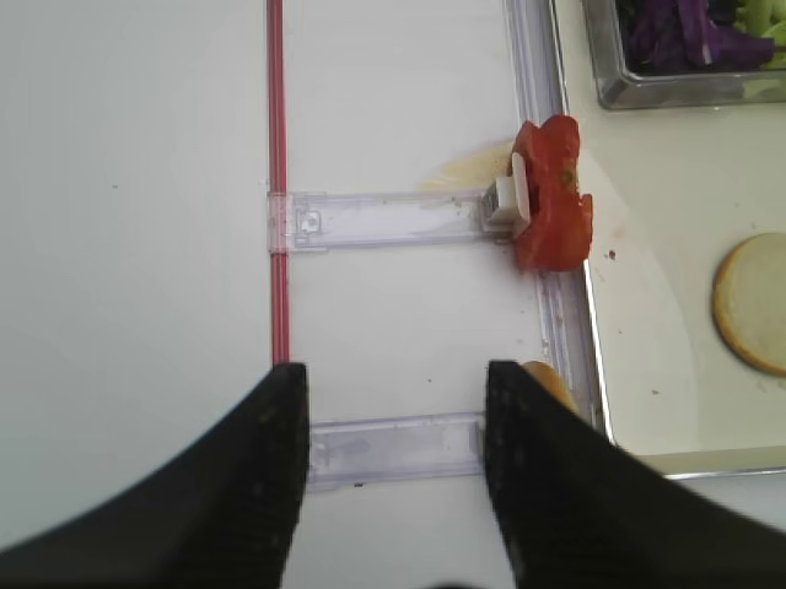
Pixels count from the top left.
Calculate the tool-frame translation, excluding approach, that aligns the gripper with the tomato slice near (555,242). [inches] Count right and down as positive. (3.5, 1.5)
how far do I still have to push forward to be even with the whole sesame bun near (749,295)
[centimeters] 23.0
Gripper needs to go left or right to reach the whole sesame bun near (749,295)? right
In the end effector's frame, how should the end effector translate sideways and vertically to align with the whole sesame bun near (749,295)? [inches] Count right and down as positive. (8.5, 3.2)
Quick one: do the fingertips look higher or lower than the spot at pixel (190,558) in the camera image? higher
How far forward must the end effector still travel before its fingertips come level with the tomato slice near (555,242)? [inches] 8.2
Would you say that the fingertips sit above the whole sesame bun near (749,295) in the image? no
